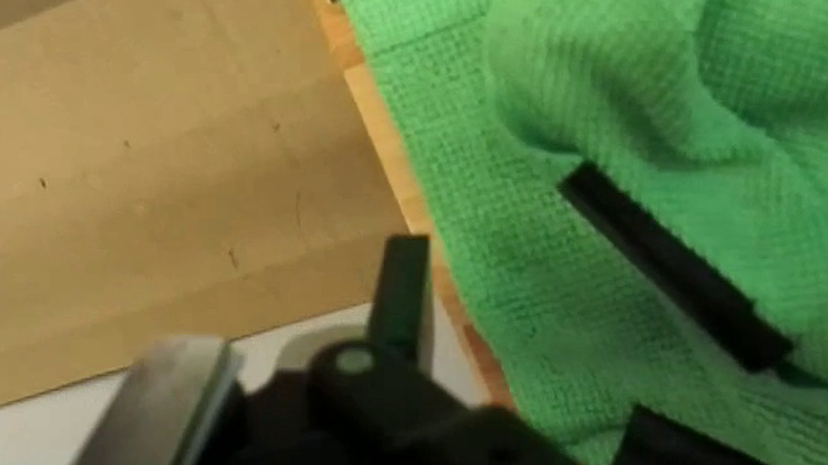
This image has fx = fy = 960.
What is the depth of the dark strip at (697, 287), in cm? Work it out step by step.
Real span: about 4.6 cm
Edges: (575, 170), (777, 365)
Apparent span = sqrt((777 - 575)^2 + (365 - 170)^2) = 281 px
Distance from the camera = focal length * real span / apparent span = 960 * 4.6 / 281 = 15.7 cm
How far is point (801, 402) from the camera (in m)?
0.169
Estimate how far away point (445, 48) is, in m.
0.184
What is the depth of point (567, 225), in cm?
18.3
